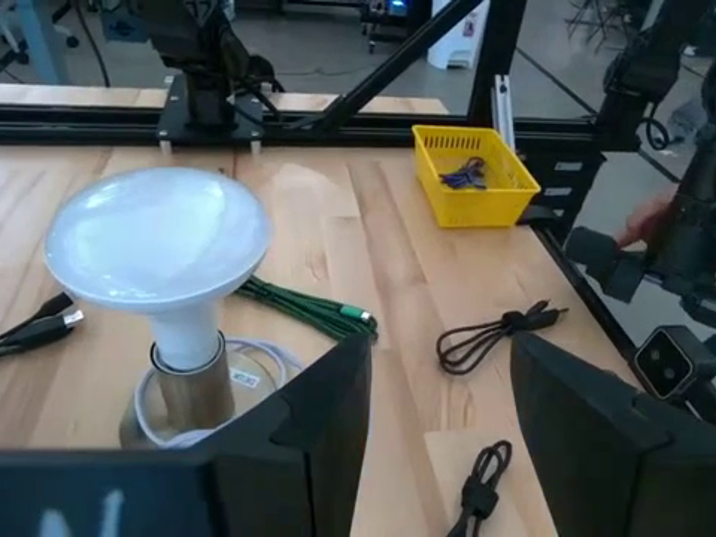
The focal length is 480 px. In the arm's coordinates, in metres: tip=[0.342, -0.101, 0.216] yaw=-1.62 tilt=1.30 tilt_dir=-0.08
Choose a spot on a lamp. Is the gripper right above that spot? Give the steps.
Lamp: at (157, 261)
Spot straight below the gripper: below the image
Offset right in the image ≈ -0.108 m
Offset up in the image ≈ 0.089 m
Image right, in the arm's axes = (cos(yaw), sin(yaw)) = (cos(-1.62), sin(-1.62)) = (-0.049, -0.999)
Image up, in the arm's axes = (-sin(yaw), cos(yaw)) = (0.999, -0.049)
Move = offset right × image right + offset up × image up = -0.108 × (-0.049, -0.999) + 0.089 × (0.999, -0.049) = (0.094, 0.104) m
Target = tip + move = (0.342, -0.101) + (0.094, 0.104) = (0.436, 0.003) m
Length of the move = √(0.094² + 0.104²) = 0.140 m
Lined up (within 0.02 m)? 0.140 ≥ 0.02, so no
